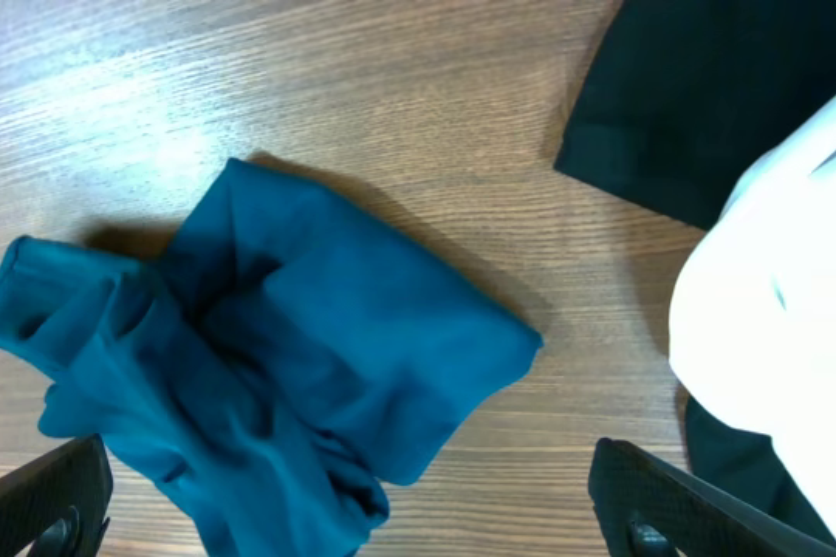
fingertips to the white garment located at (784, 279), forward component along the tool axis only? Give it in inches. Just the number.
4

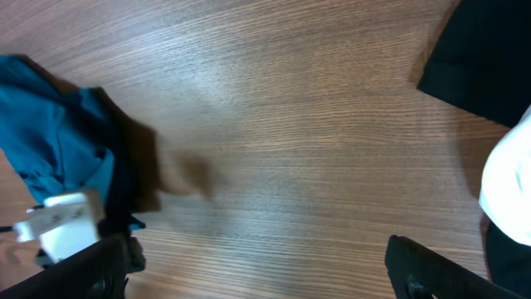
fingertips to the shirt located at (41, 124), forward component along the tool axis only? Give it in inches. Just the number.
10

